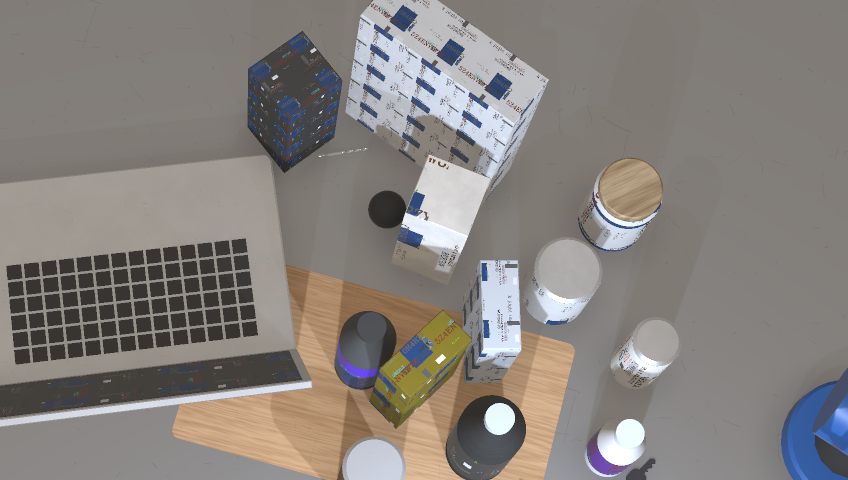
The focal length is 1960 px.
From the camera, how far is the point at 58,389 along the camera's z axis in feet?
6.70

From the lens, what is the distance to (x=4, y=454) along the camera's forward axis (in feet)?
6.91

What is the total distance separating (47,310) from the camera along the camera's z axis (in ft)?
7.02

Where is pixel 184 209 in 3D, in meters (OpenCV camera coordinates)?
(-0.267, -0.034, 2.184)

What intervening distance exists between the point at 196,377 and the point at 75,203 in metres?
0.28

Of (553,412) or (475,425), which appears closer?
(475,425)

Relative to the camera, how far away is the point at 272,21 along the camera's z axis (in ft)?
7.44

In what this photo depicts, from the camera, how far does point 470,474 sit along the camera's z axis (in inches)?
82.86

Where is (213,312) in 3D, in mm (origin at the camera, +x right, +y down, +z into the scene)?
(-231, 80, 2155)

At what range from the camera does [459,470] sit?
2.12m

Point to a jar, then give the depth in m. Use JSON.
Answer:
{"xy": [620, 204], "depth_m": 2.108}

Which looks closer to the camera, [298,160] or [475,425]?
[475,425]

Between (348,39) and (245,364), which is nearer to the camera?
(245,364)

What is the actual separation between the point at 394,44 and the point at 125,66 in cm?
40.8

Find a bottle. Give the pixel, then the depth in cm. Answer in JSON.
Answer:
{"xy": [485, 438], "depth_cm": 198.9}

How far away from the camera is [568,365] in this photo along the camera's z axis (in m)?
2.19

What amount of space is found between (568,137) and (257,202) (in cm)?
36.7

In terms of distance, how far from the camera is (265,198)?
2.20 m

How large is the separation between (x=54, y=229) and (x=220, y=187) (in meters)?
0.19
